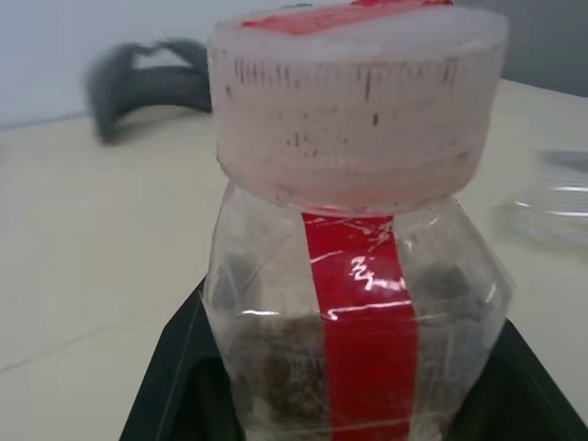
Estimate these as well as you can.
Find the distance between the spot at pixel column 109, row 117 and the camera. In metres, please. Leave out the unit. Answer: 0.423
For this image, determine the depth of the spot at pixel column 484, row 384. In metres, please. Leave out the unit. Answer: 0.062
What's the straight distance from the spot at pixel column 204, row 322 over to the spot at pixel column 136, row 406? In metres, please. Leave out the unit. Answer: 0.016
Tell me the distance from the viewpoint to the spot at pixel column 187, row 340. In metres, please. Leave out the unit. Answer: 0.063
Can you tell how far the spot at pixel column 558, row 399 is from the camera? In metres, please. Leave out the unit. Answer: 0.061
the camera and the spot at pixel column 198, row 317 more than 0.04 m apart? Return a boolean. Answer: true
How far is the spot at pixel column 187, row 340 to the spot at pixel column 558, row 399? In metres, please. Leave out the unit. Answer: 0.064
